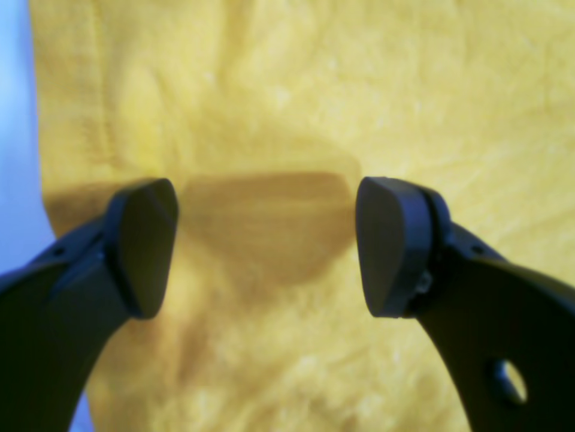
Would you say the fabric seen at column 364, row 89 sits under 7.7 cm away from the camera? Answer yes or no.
No
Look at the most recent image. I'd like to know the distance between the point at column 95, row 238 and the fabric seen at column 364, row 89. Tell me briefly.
About 10.5 cm, straight-line.
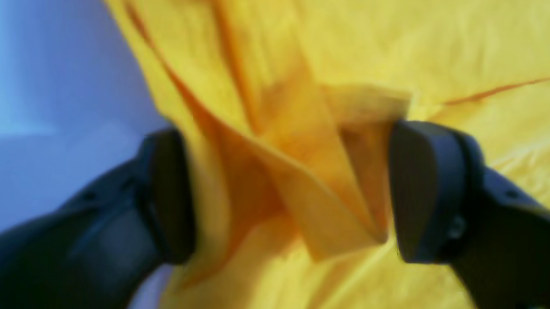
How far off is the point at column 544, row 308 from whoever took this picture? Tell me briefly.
5.7 cm or so.
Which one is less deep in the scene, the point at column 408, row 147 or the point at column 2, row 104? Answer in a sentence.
Pretty sure it's the point at column 408, row 147.
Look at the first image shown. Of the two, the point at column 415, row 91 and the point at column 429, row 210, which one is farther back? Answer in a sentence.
The point at column 415, row 91 is further.
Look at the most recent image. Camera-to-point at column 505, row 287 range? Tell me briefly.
Around 6.5 cm.
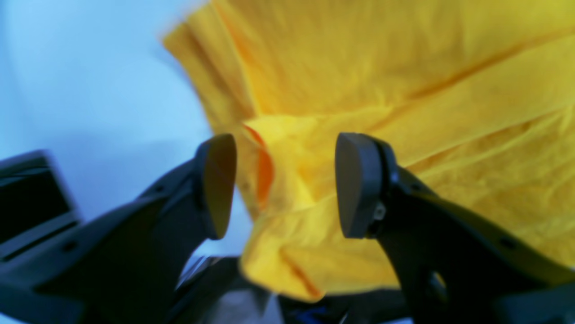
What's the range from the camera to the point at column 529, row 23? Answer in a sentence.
It's about 12.0 cm away.
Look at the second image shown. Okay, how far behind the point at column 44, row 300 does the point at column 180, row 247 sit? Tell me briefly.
3.2 cm, approximately.
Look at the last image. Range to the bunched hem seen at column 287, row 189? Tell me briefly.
Maybe 18.4 cm.
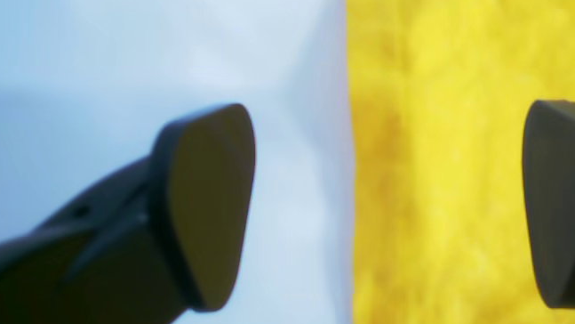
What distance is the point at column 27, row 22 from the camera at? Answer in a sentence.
The camera is 26.0 cm from the point at column 27, row 22.
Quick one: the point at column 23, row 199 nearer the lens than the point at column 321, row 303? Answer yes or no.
No
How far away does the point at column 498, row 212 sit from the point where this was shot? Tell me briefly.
Close to 18.1 cm.
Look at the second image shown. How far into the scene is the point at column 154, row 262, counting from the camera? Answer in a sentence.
I'd estimate 8.7 cm.
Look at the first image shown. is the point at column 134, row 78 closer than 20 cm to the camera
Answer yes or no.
Yes
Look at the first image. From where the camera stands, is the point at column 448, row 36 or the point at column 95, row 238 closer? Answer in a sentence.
That would be the point at column 95, row 238.
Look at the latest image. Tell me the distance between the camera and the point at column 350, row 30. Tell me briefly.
Looks like 20.4 cm.
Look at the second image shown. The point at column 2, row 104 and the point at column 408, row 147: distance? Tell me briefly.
Roughly 12.0 cm in a straight line.
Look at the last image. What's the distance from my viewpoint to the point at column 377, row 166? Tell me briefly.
Depth: 20.0 cm.
